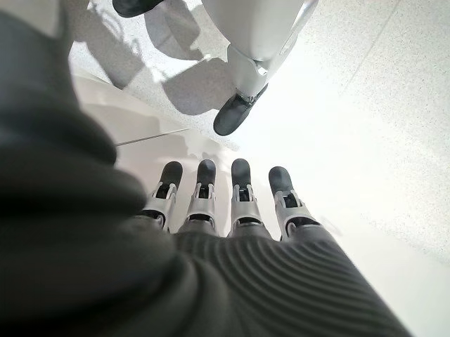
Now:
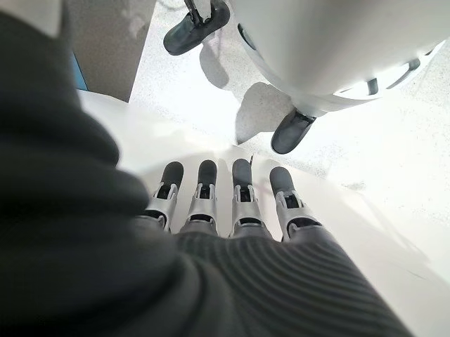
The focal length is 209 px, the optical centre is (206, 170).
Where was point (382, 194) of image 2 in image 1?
[303, 180]
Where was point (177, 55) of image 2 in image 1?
[126, 17]
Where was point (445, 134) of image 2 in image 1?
[361, 133]
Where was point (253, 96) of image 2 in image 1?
[200, 74]
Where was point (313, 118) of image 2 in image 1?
[251, 103]
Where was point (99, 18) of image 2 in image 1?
out of view
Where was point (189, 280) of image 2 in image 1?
on the gripper
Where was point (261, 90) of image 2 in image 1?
[208, 69]
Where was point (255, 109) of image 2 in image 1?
[201, 87]
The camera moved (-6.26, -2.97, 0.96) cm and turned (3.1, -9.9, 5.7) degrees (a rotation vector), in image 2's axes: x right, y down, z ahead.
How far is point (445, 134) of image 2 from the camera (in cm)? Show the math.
In image 1: (361, 133)
Lens distortion: too large to triangulate
Depth ~ 45.1 cm
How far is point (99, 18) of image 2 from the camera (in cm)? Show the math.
In image 1: out of view, so can't triangulate
Depth ~ 59.7 cm
